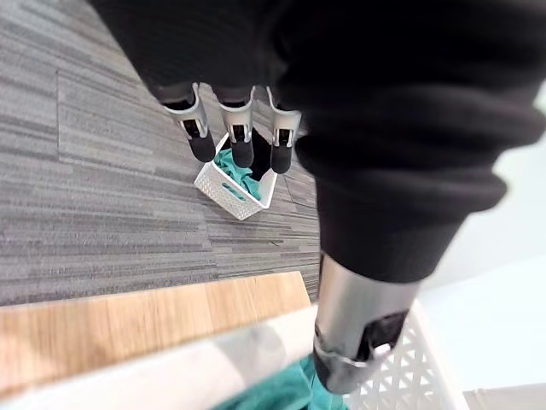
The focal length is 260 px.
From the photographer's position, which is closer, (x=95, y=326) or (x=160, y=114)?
(x=95, y=326)

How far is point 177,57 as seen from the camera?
6.4 cm

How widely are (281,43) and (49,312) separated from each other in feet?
0.529

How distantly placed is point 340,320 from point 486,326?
1.407 meters

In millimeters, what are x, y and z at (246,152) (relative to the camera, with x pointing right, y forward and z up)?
(-22, 175, 42)

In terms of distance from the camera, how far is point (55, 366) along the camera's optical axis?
119 millimetres

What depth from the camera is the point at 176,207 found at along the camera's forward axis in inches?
30.78

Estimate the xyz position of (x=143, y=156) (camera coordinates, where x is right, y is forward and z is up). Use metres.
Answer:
(-0.405, 0.774, 0.173)

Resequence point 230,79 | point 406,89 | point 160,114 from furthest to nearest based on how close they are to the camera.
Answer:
point 160,114 > point 230,79 > point 406,89

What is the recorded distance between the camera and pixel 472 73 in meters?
0.039

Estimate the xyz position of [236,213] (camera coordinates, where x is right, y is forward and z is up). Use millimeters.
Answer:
(-148, 905, 4)

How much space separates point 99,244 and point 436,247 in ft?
2.291

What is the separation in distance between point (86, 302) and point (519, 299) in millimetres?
1452

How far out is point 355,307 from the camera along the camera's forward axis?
0.236 ft

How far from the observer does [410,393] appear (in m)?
0.210

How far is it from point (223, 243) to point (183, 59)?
80.4cm

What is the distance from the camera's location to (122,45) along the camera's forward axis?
0.068 meters

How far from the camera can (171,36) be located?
5.7 centimetres

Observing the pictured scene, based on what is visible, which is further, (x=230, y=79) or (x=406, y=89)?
(x=230, y=79)

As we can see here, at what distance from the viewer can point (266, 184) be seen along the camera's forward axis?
96.5cm

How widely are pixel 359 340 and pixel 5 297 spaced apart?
2.087 ft

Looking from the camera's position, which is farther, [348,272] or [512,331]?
[512,331]

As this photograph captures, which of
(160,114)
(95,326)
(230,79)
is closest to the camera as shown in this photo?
(230,79)
